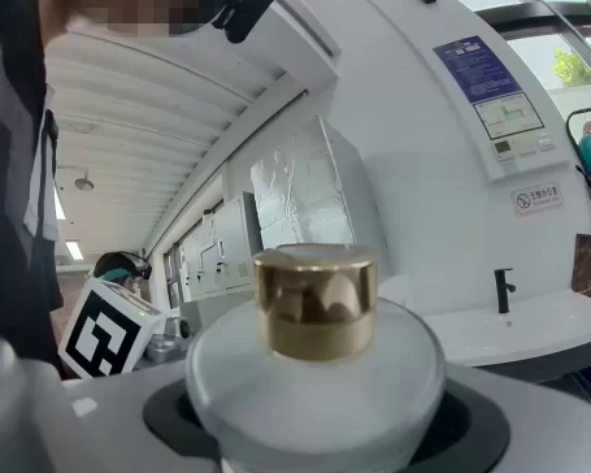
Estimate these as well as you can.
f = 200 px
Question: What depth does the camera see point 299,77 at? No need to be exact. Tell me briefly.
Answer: Close to 115 centimeters.

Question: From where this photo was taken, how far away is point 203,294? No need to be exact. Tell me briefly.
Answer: It's 116 centimeters away.

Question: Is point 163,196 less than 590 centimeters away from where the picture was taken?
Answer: Yes

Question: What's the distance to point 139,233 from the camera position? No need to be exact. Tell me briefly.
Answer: Depth: 296 centimeters.

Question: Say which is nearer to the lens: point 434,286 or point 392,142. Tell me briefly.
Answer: Point 434,286 is closer.

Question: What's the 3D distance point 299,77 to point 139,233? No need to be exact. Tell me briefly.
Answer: roughly 335 centimeters

